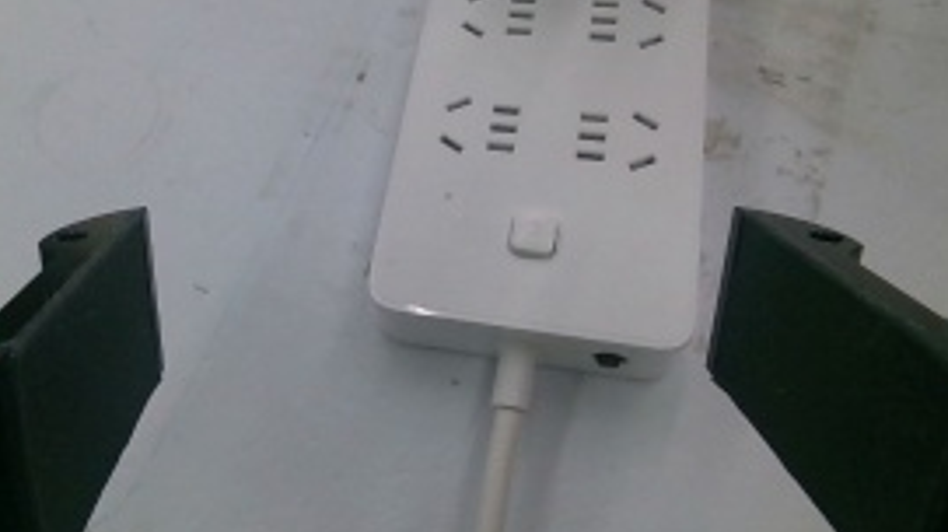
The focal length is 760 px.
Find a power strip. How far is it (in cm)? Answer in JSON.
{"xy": [533, 253], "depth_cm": 20.4}
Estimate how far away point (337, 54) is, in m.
0.279
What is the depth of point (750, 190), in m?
0.234
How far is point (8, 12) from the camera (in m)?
0.315
